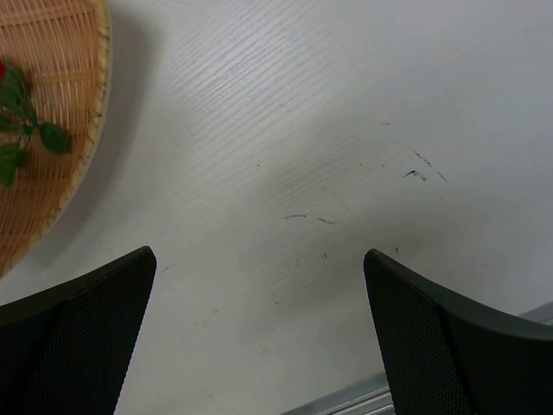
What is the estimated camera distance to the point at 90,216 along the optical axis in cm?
27.9

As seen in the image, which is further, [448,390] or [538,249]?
[538,249]

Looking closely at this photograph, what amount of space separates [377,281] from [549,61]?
0.632 feet

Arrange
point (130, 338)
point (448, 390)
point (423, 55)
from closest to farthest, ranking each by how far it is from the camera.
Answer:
point (448, 390) < point (130, 338) < point (423, 55)

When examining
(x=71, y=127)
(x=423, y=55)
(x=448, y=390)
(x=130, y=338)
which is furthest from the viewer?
(x=71, y=127)

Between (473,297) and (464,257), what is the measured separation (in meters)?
0.031

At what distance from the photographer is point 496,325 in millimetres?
72

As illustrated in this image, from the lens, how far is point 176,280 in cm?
28.0

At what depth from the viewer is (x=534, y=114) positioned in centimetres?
22.3

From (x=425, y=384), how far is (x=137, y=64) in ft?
0.844

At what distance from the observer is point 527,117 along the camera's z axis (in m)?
0.224

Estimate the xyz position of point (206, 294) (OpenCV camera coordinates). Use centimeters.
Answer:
(-5.6, 6.9, 27.9)

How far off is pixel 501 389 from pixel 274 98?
214mm

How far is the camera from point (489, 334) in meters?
0.064

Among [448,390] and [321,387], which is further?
[321,387]

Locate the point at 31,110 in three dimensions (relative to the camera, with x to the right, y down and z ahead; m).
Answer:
(-0.180, -0.071, 0.258)

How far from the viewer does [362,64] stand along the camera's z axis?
232 millimetres

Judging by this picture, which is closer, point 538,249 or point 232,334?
point 538,249

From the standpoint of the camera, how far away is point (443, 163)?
23.6cm

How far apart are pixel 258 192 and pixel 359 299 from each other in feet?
0.356

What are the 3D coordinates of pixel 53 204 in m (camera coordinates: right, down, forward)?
(-0.153, -0.002, 0.240)

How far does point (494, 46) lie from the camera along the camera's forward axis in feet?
0.719

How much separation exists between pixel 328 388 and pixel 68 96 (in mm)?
294
